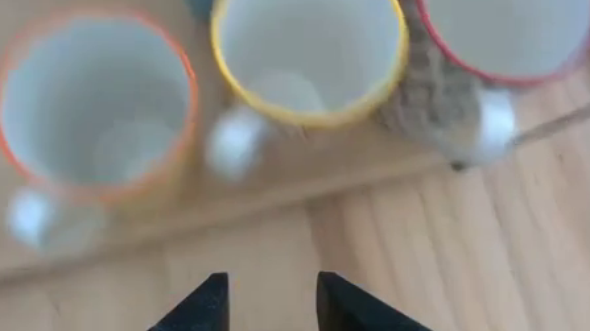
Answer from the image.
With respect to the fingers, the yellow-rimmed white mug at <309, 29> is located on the right.
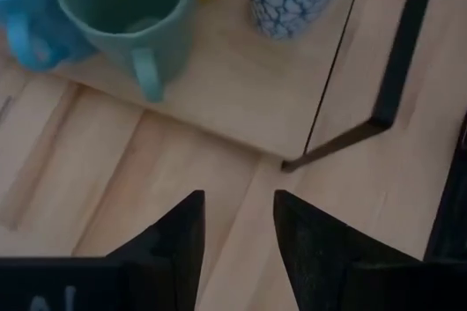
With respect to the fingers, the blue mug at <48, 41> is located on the left.
